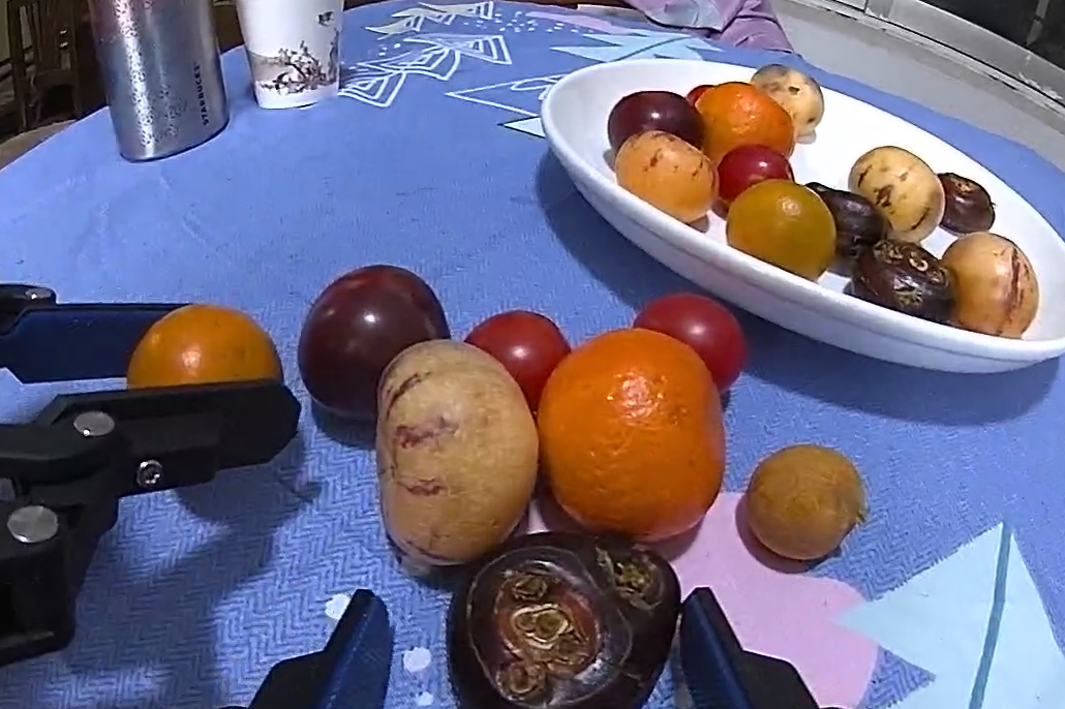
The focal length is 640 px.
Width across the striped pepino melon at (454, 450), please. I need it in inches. 1.2 inches
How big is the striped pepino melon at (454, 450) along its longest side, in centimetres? 4.4 centimetres
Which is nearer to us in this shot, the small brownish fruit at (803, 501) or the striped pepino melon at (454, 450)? the striped pepino melon
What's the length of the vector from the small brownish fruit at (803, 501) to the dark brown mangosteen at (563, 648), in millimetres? 64 millimetres
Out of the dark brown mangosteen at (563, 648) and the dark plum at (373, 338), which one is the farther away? the dark plum
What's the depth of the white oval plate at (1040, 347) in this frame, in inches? 5.9 inches
